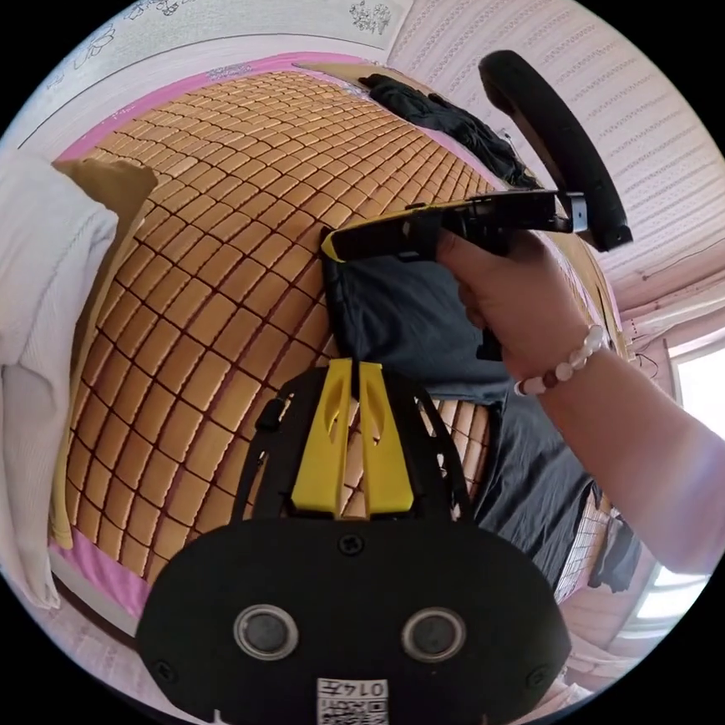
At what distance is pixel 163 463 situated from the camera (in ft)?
0.413

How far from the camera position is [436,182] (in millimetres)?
358

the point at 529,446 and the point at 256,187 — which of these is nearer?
the point at 256,187

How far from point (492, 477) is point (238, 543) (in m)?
0.267

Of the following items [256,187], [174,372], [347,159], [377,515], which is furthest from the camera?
[347,159]

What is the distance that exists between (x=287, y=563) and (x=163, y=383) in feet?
0.549

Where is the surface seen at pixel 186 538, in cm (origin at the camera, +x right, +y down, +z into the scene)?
(-13.4, 13.5, 11.8)

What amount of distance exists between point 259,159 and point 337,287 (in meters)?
0.224

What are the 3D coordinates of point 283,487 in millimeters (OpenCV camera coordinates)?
(-24, 38, 63)

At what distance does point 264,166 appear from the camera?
0.216 m

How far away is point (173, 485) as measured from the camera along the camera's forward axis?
12.5 centimetres

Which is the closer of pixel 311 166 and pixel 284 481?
pixel 284 481

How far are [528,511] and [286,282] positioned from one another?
0.424 meters

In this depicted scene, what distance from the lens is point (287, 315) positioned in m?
0.189

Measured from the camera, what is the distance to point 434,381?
8.69 inches

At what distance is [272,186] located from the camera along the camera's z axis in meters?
0.215

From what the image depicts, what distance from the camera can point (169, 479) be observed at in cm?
12.5

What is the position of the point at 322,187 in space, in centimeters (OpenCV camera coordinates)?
(-4.9, -21.6, 24.1)

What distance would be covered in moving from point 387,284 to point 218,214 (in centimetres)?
19.0

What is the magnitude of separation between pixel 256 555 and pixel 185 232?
256 millimetres

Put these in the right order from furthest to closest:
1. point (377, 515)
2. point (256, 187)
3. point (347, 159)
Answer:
point (347, 159)
point (256, 187)
point (377, 515)

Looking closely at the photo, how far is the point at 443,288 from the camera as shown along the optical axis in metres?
0.255
